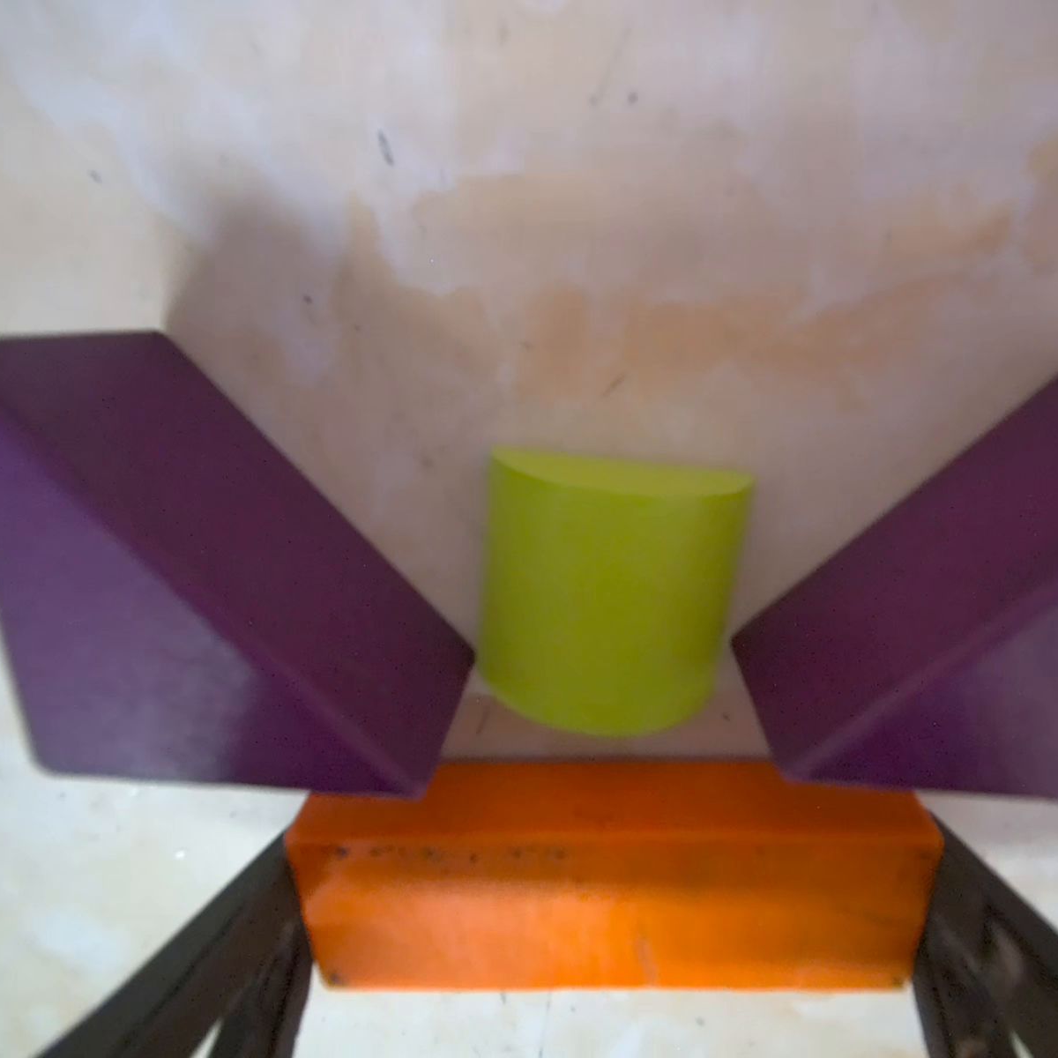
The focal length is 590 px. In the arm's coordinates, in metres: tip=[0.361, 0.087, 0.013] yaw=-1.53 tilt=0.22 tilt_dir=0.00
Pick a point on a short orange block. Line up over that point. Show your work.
Short orange block: at (605, 879)
Spot straight below the gripper: (586, 862)
Error right in the picture ≈ 0.002 m
Error up in the picture ≈ 0.009 m (as if seen from straight overhead; perspective puts the point's pixel below the landing spot)
Picture right, in the arm's axes = (cos(yaw), sin(yaw)) = (cos(-1.53), sin(-1.53)) = (0.041, -0.999)
Picture up, in the arm's axes = (-sin(yaw), cos(yaw)) = (0.999, 0.041)
Move = error right * picture right + error up * picture up = 0.002 * (0.041, -0.999) + 0.009 * (0.999, 0.041) = (0.009, -0.002) m
New position = tip + move = (0.361, 0.087) + (0.009, -0.002) = (0.370, 0.085) m
Distance to move = sqrt(0.009^2 + (-0.002)^2) = 0.009 m
Lined up before moving (within 0.02 m)? 0.009 < 0.02, so yes
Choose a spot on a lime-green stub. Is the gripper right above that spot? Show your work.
Lime-green stub: at (605, 595)
Spot straight below the gripper: (586, 862)
Error right in the picture ≈ 0.002 m
Error up in the picture ≈ 0.047 m
Picture right, in the arm's axes = (cos(yaw), sin(yaw)) = (cos(-1.53), sin(-1.53)) = (0.041, -0.999)
Picture up, in the arm's axes = (-sin(yaw), cos(yaw)) = (0.999, 0.041)
Move = error right * picture right + error up * picture up = 0.002 * (0.041, -0.999) + 0.047 * (0.999, 0.041) = (0.047, 0.000) m
New position = tip + move = (0.361, 0.087) + (0.047, 0.000) = (0.408, 0.087) m
Distance to move = sqrt(0.047^2 + 0.000^2) = 0.047 m
Lined up (within 0.02 m)? 0.047 >= 0.02, so no
